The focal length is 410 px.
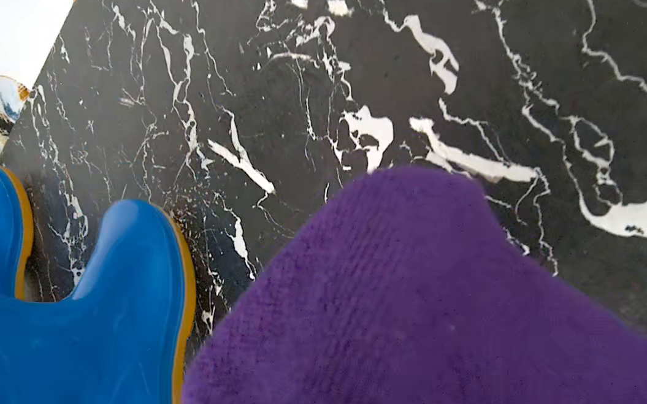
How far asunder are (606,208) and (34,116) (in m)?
0.628

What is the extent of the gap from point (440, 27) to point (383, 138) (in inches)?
2.49

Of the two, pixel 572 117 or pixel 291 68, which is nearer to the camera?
pixel 572 117

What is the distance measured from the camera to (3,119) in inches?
23.61

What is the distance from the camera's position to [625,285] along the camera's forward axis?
17.5 cm

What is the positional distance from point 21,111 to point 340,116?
513 millimetres

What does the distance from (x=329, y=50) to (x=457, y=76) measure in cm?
9.2

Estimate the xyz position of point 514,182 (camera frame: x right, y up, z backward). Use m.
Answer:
(0.097, 0.008, -0.207)

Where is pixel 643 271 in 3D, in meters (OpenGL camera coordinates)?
(0.139, -0.028, -0.172)

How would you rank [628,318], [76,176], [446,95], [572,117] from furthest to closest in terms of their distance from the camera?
[76,176], [446,95], [572,117], [628,318]

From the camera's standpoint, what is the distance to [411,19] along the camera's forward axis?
25.1cm

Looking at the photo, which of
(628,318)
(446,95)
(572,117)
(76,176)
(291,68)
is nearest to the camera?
(628,318)

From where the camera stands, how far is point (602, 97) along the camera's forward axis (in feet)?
0.621

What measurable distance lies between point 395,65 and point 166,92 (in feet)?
0.753

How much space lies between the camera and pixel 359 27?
10.73 inches

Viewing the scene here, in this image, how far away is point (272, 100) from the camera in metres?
0.312

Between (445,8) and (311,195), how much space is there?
130 mm

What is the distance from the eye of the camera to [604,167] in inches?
7.30

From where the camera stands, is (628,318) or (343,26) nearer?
(628,318)

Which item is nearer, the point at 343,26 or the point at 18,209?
the point at 343,26

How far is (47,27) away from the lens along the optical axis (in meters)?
0.529

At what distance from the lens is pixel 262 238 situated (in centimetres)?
30.7

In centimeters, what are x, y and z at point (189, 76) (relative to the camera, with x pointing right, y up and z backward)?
(-11.4, 9.7, -37.3)
